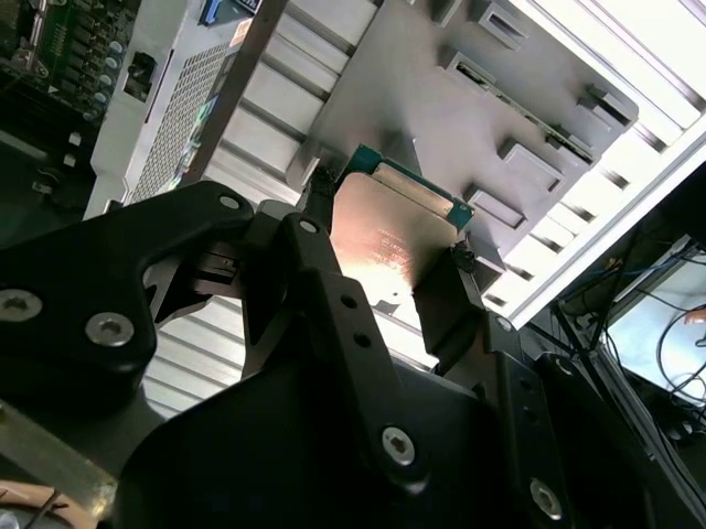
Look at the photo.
The distance between the lens and the cpu at (387, 249) is 15.1 centimetres.
The distance from the camera to pixel (148, 21) is 17.3 centimetres.
The camera sees pixel (641, 49) at a depth of 32.7 centimetres.
The camera's distance to pixel (652, 266) comes out to 112.7 centimetres.
Of the pair pixel (200, 18) and pixel (329, 355), the one farther out is pixel (200, 18).
The distance separating the cpu at (387, 249) and pixel (364, 158) is roughly 3.4 centimetres.
The camera sees pixel (364, 158) at a depth of 13.4 centimetres.
Along the camera's viewing axis, pixel (386, 332) is 48.4 centimetres out.
